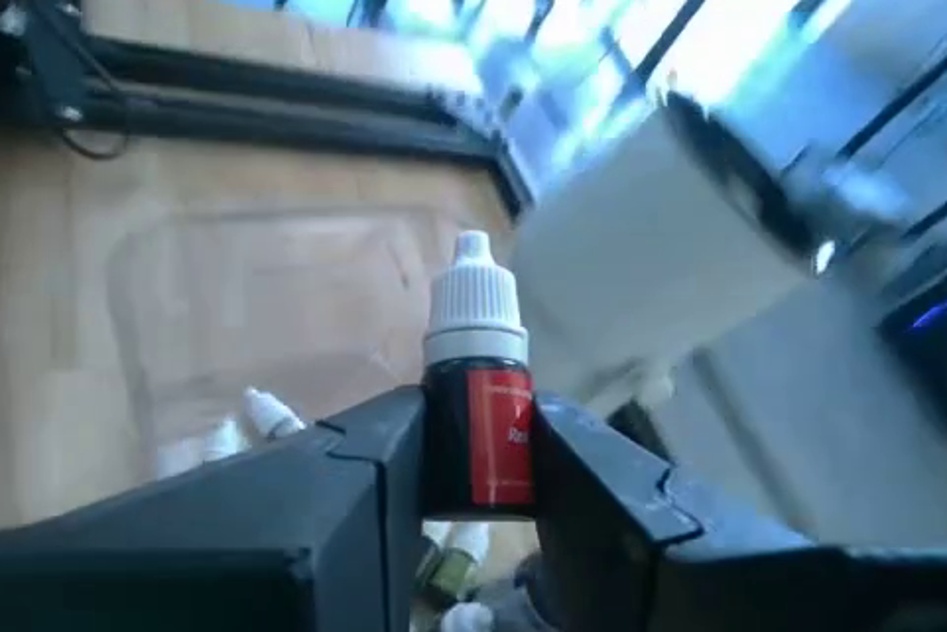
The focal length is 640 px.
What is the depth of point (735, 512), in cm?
6.4
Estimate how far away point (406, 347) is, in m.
0.39
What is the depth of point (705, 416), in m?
1.74
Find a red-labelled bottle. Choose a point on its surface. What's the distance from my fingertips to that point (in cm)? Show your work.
Where the fingertips would meet: pixel (483, 415), depth ≈ 10.9 cm
Red-labelled bottle: pixel (477, 380), depth ≈ 9.8 cm
Forward = object depth - fingertip depth = 9.8 - 10.9 = -1.1 cm
Right of the fingertips ≈ -0.2 cm
Down from the fingertips ≈ -0.7 cm
Total distance = √(forward² + right² + down²) = √((-1.1)² + (-0.2)² + (-0.7)²) = 1.3 cm
